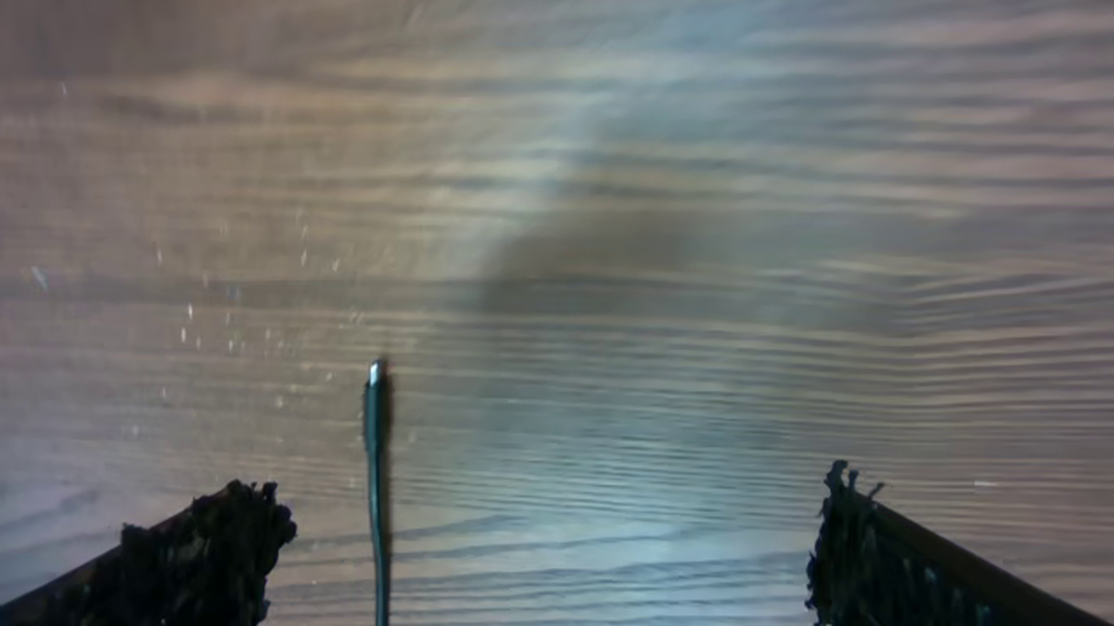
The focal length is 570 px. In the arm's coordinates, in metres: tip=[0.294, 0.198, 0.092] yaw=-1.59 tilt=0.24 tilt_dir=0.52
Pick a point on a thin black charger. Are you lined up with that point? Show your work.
Thin black charger: pixel (375, 496)
Spot straight below the gripper: (590, 345)
Gap right in the picture ≈ -0.082 m
Gap up in the picture ≈ -0.064 m
Picture right, in the arm's axes = (cos(yaw), sin(yaw)) = (cos(-1.59), sin(-1.59)) = (-0.019, -1.000)
Picture up, in the arm's axes = (-sin(yaw), cos(yaw)) = (1.000, -0.019)
Move = gap right * picture right + gap up * picture up = -0.082 * (-0.019, -1.000) + (-0.064) * (1.000, -0.019) = (-0.062, 0.083) m
New position = tip + move = (0.294, 0.198) + (-0.062, 0.083) = (0.232, 0.281) m
Length of the move = sqrt((-0.062)^2 + 0.083^2) = 0.104 m
Lined up (within 0.02 m)? 0.104 >= 0.02, so no
